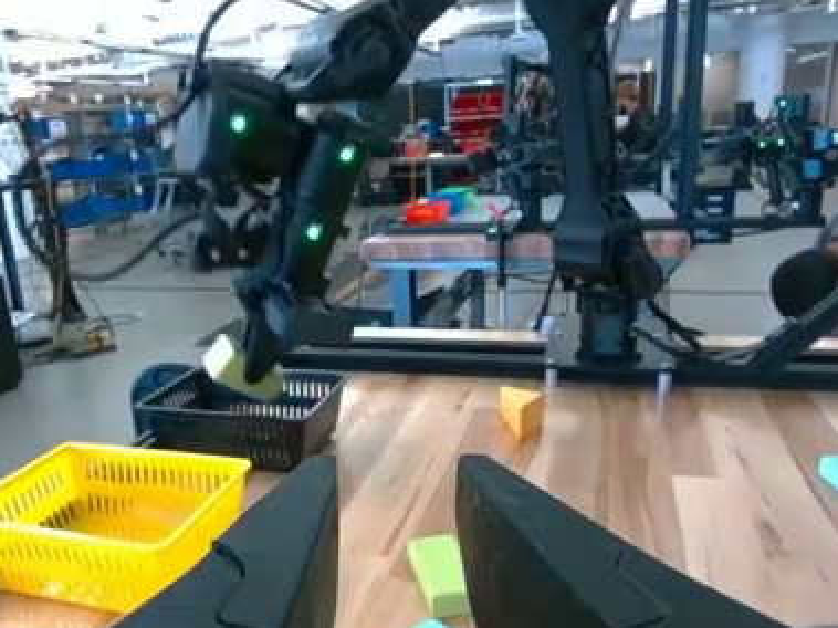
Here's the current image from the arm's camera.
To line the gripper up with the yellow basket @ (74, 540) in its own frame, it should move 16 cm to the left and 17 cm down.
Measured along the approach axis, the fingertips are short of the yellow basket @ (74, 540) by 24 cm.
